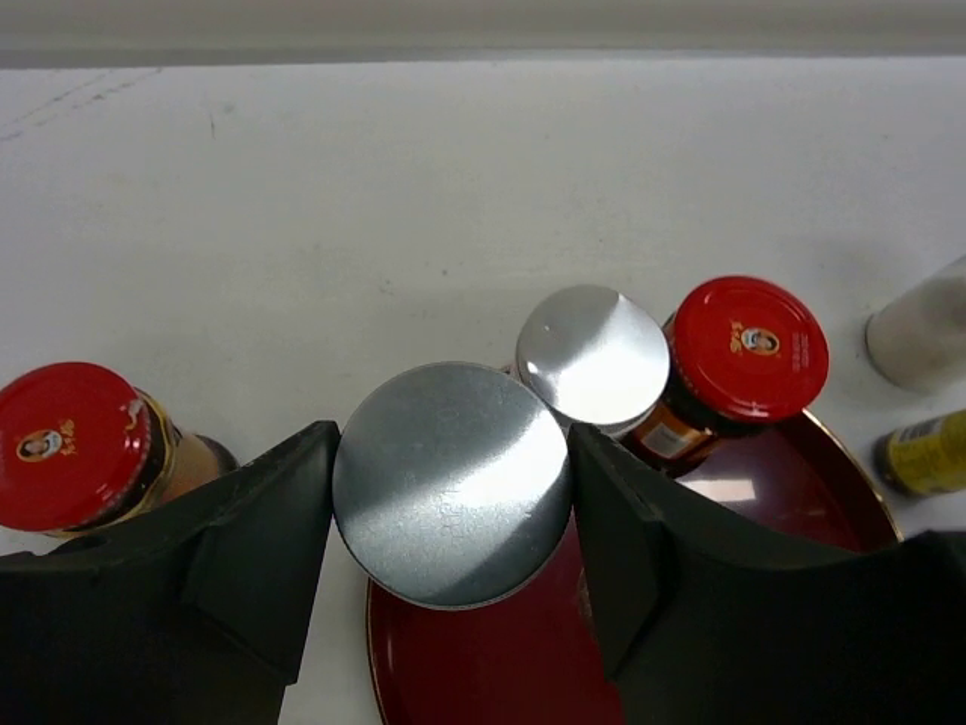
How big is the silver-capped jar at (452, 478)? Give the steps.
True size ≈ 5.7 cm
Edge pixels: (452, 363), (452, 607)
Size in pixels = 607 − 363 = 244 px
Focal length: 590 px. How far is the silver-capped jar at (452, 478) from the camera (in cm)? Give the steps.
Distance = focal length × true size ÷ size in pixels = 590 × 5.7 ÷ 244 = 13.8 cm
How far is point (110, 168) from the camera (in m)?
0.428
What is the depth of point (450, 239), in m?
0.417
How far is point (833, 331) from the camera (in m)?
0.404
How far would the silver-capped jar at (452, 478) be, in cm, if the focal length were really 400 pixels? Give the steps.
Distance = focal length × true size ÷ size in pixels = 400 × 5.7 ÷ 244 = 9.3 cm
